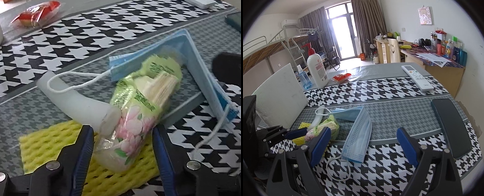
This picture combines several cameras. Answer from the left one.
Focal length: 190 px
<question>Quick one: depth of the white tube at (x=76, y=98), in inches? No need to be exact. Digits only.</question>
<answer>6</answer>
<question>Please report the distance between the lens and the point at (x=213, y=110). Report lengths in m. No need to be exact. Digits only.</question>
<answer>0.16</answer>
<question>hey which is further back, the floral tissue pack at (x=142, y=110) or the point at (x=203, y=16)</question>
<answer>point at (x=203, y=16)</answer>
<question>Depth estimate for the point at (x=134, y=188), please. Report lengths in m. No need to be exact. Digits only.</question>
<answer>0.13</answer>
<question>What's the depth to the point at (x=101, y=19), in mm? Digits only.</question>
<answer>278</answer>
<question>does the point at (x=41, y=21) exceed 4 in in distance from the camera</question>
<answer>yes</answer>
